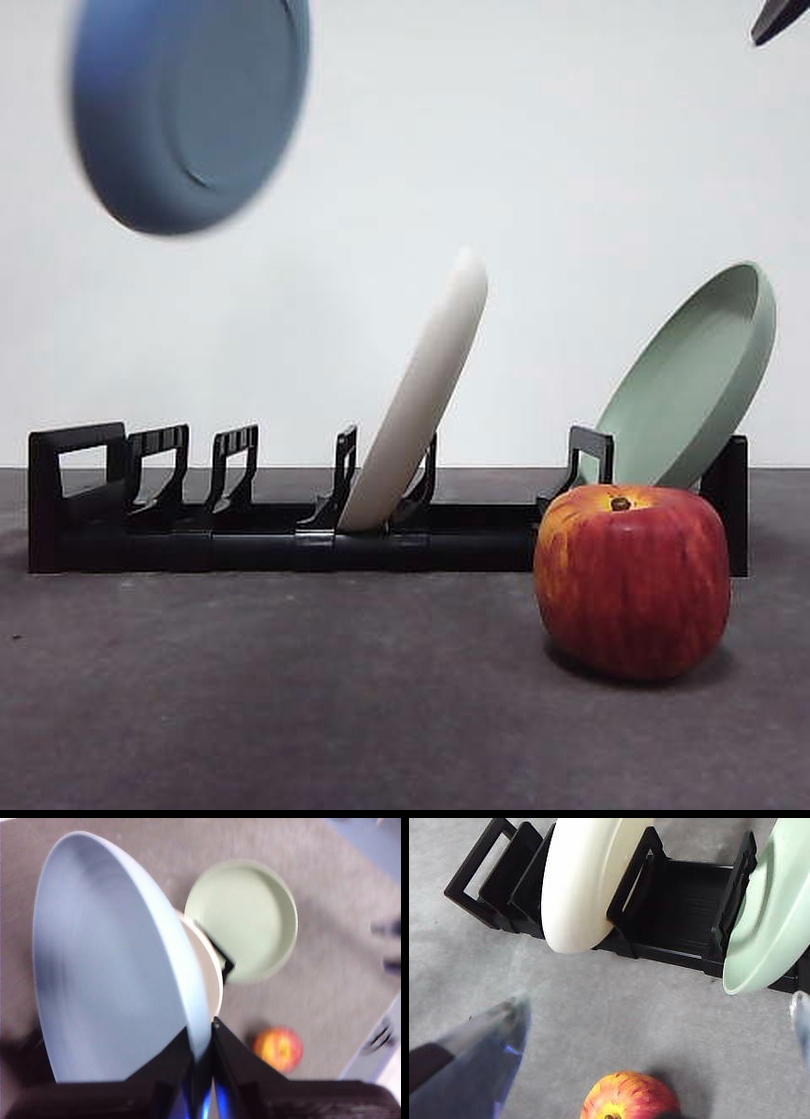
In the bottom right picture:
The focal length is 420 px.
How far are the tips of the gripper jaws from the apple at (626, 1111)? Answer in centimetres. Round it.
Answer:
19 centimetres
